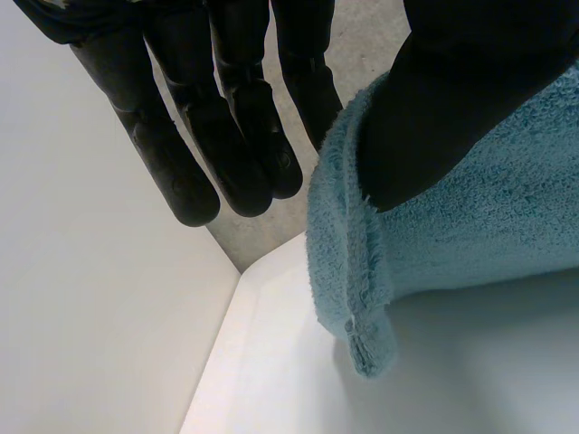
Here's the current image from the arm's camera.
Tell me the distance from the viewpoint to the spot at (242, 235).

About 700 mm.

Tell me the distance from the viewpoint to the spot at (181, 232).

About 588 mm.

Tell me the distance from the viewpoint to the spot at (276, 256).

About 662 mm.

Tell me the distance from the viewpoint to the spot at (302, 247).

About 614 mm.

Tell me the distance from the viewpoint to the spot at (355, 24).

About 590 mm.

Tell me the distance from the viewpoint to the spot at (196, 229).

About 646 mm.

